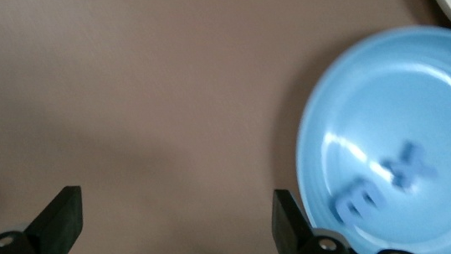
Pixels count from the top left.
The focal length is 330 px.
**Question:** how far is the blue plate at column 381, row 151 off the gripper centerline, left or right? Answer in a sentence.
**Answer:** Laterally, the blue plate lies away from the gripper tips by 152 millimetres right.

**Question:** Report the distance the blue plate lies ahead of the fingertips along the gripper's heading. Answer in a sentence.
**Answer:** Looking down the gripper's axis, the fingertips are behind the blue plate by 87 millimetres.

